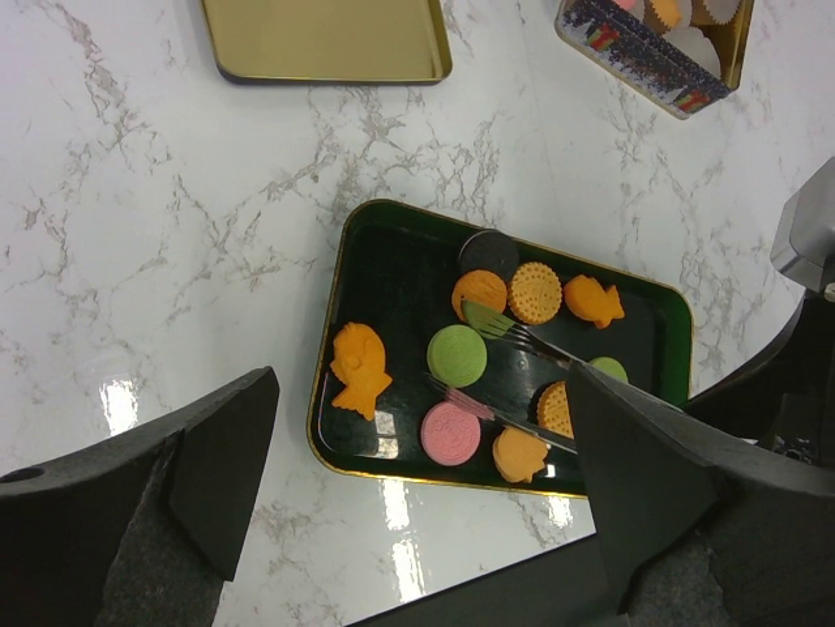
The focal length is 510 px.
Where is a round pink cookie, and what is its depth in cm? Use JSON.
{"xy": [450, 431], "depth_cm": 35.7}
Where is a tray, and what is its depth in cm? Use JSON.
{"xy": [265, 39], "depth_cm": 35.0}
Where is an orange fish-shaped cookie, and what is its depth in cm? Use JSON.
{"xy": [595, 306], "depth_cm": 40.6}
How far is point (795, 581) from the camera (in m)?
0.06
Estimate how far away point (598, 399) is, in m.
0.12
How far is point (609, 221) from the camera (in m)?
0.45
